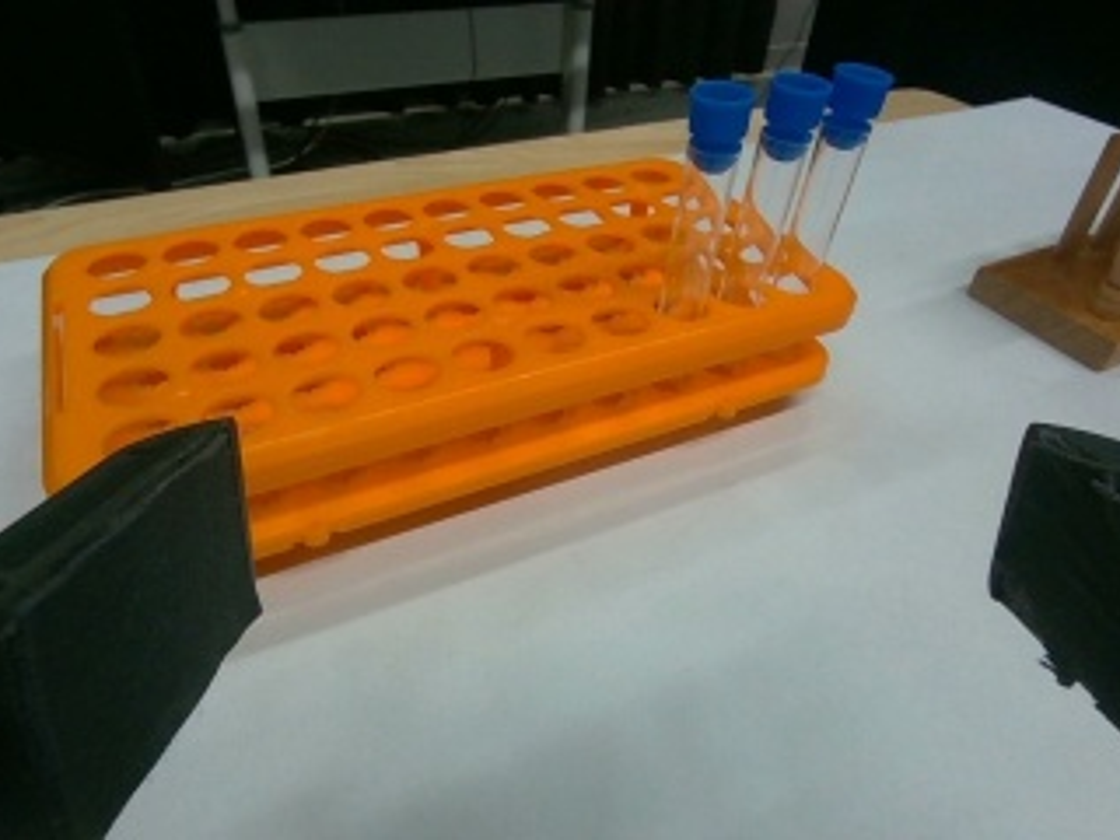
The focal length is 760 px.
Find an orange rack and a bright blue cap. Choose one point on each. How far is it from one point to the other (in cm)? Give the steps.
Orange rack: pixel (428, 341), depth: about 22.1 cm
Bright blue cap: pixel (722, 99), depth: about 19.6 cm
Offset across the image: about 10.0 cm
Depth offset = 22.1 - 19.6 = 2.5 cm
Distance = sqrt(offset across the image^2 + depth offset^2) = sqrt(10.0^2 + 2.5^2) = 10.3 cm
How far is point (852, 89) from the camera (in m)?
0.208
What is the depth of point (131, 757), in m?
0.065
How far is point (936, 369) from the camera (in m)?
0.306
